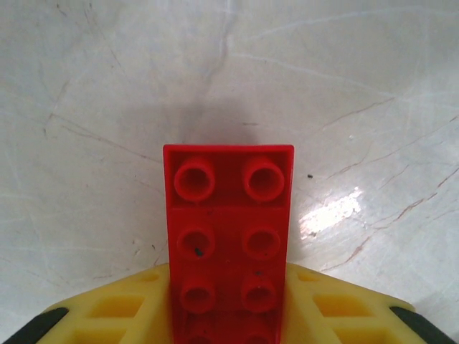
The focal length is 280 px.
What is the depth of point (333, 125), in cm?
9.1
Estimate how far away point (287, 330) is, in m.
0.073
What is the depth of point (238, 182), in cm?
7.0
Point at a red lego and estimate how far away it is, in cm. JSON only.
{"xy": [228, 191], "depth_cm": 7.0}
